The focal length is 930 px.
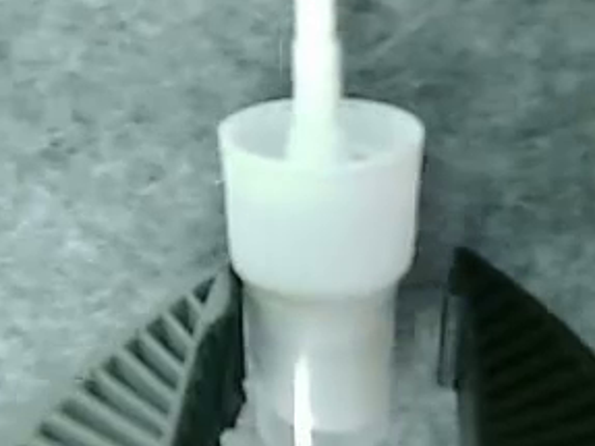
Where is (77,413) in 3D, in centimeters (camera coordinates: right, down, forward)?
(-2.3, 2.0, 10.3)

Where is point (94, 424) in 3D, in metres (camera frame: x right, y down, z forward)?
(-0.021, 0.021, 0.101)

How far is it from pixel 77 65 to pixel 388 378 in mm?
59

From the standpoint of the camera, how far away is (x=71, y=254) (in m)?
0.135

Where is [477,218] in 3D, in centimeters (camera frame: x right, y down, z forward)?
(2.5, -0.1, 12.8)

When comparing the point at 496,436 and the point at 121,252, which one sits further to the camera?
the point at 121,252

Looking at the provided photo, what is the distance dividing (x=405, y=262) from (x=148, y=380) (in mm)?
37

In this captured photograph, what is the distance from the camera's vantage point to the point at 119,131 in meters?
0.127

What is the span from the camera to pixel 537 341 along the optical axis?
4.38 inches

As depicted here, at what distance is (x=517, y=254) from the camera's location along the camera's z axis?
0.426ft

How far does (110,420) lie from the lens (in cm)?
10.1

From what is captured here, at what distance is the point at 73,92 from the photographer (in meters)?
0.125

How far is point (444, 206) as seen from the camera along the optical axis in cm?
12.8

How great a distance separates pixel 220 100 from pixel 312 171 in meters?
0.020

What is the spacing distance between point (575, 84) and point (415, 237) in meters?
0.030

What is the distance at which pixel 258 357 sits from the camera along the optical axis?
12.7 centimetres

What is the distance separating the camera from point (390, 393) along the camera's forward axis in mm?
131

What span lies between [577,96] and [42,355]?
3.34 inches

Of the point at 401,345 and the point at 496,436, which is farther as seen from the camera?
the point at 401,345
